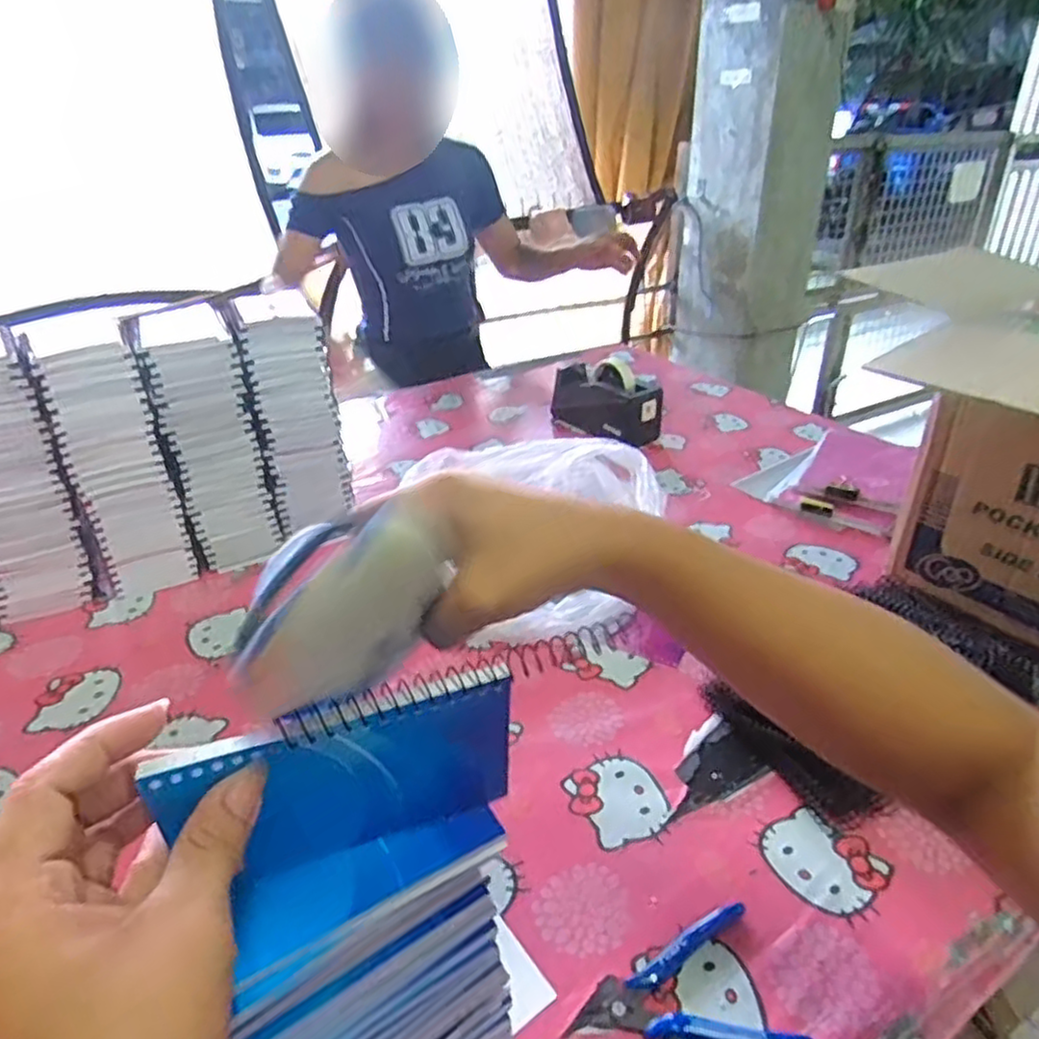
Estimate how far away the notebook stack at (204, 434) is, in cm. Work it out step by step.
Endpoints: (173, 304), (257, 562)
Physical size ≈ 32.4 cm
Apparent size = sqrt((257 - 173)^2 + (562 - 304)^2) = 271 px
Focal length ≈ 700 px
Distance = focal length * physical size / apparent size = 700 * 32.4 / 271 = 83.7 cm
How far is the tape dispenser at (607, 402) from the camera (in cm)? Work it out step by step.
Endpoints: (551, 402), (663, 402)
Physical size ≈ 18.9 cm
Apparent size = 663 - 551 = 112 px
Distance = focal length * physical size / apparent size = 700 * 18.9 / 112 = 118.1 cm
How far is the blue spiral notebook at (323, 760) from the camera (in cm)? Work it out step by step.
Endpoints: (151, 820), (510, 703)
Physical size ≈ 14.6 cm
Apparent size = sqrt((510 - 151)^2 + (820 - 703)^2) = 378 px
Distance = focal length * physical size / apparent size = 700 * 14.6 / 378 = 27.0 cm
